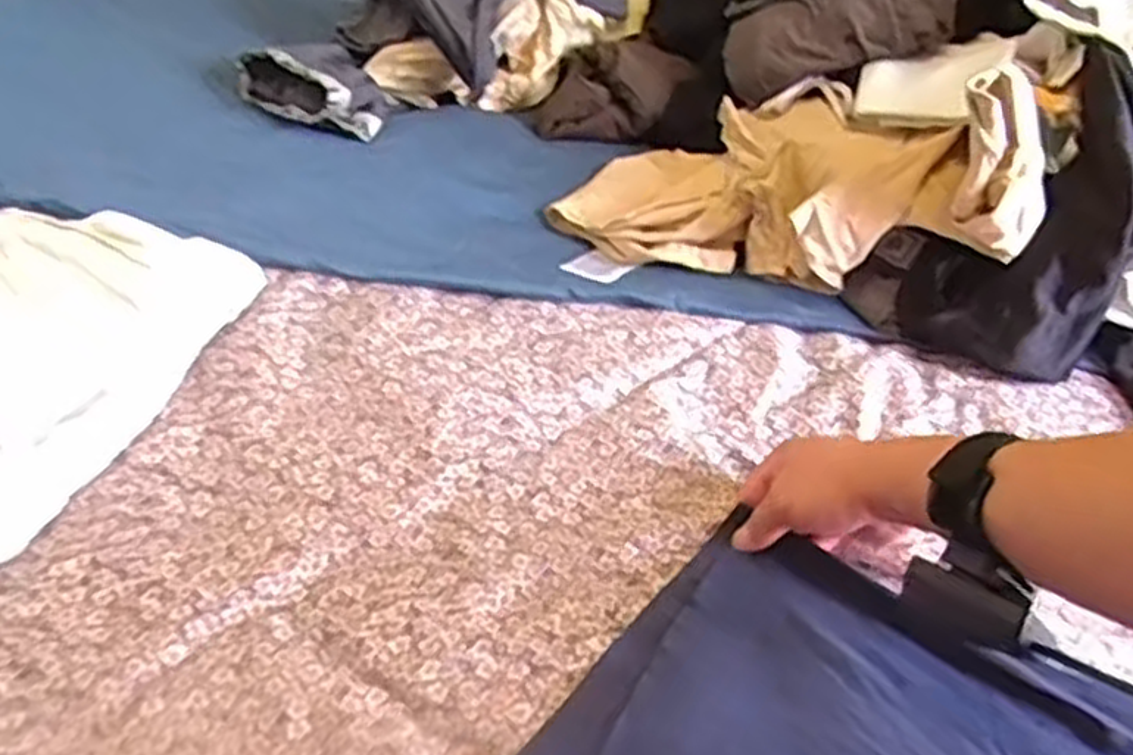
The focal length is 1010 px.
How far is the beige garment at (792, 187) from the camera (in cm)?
81.3
